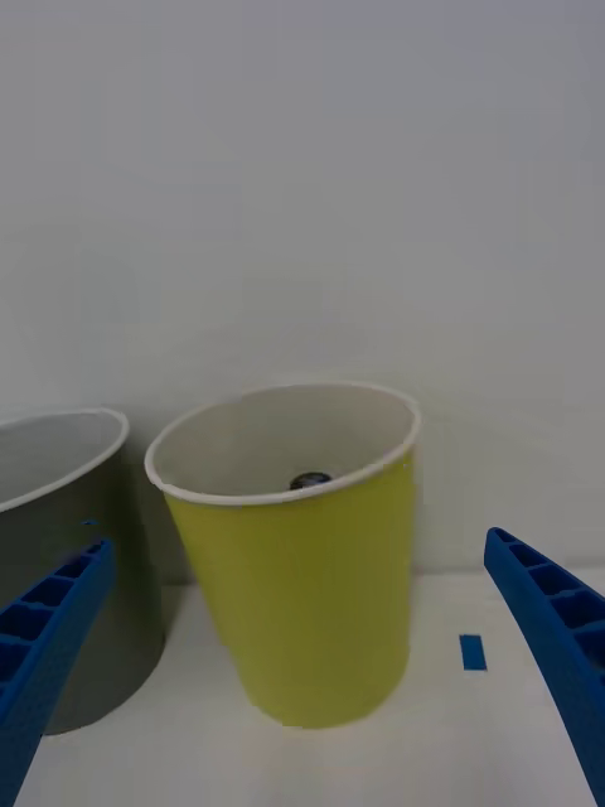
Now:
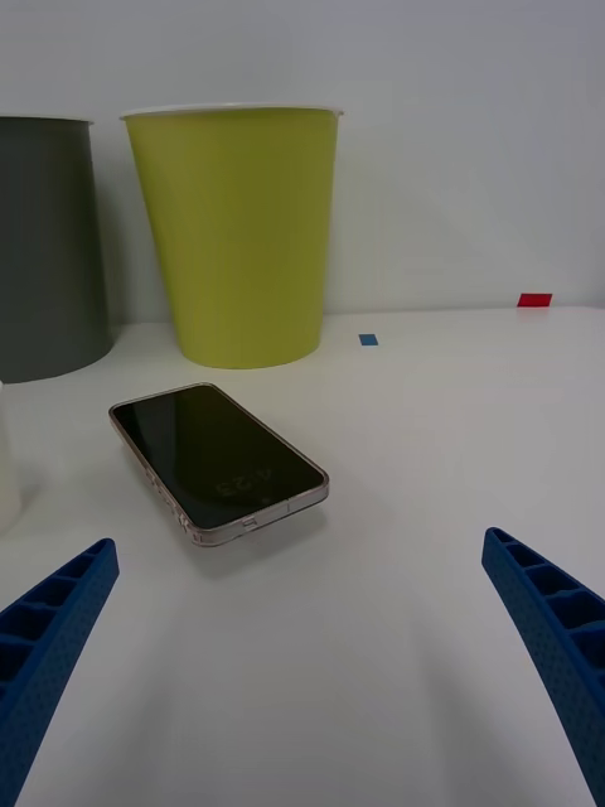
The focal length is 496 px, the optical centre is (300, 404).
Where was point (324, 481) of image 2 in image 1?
out of view
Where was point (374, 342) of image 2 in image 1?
[481, 660]
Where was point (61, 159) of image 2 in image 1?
[89, 509]
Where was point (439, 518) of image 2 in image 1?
out of view
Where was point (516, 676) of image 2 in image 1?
out of view
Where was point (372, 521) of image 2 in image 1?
out of view
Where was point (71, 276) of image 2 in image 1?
[109, 614]
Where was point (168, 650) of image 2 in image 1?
out of view
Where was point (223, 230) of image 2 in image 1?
[273, 604]
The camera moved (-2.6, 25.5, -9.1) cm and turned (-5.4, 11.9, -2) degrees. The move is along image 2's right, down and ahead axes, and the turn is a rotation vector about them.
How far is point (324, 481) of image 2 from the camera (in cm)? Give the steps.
Same point in image 1: out of view, so can't triangulate
Depth ≈ 26.1 cm
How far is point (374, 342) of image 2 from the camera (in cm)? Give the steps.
Same point in image 1: (481, 660)
Lens distortion: small
Corrected for the turn = (481, 660) rotated by (5.4, -11.9, 2) degrees = (359, 597)
Shift in y = 597 - 342 = 255 px
Pixels from centre = 597 - 404 = 193 px
Depth = (focal length * move down - pixels from centre * move ahead) / shift = (496 * 25.5 - 193 * (-9.1)) / 255 = (12648 - (-1756.3)) / 255 = 14404.3 / 255 = 56.5 cm
